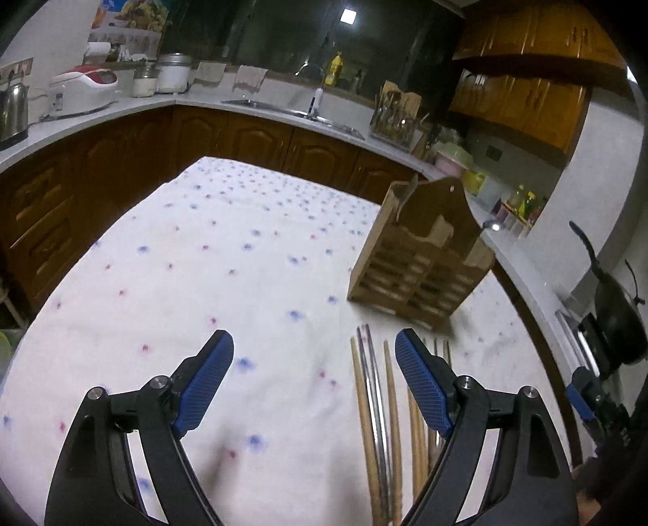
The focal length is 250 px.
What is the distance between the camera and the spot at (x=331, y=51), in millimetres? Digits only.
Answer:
1327
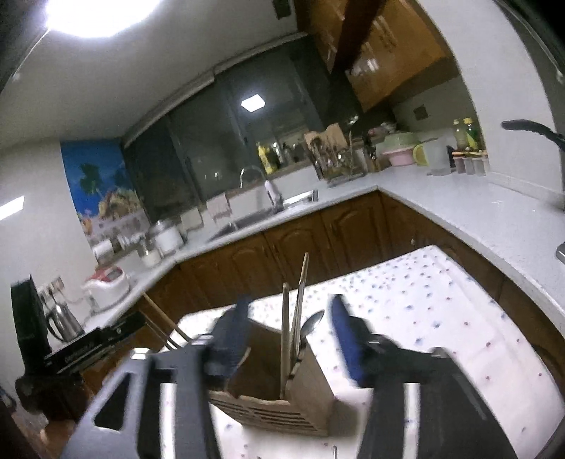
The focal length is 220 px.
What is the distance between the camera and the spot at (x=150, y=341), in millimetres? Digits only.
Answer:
990
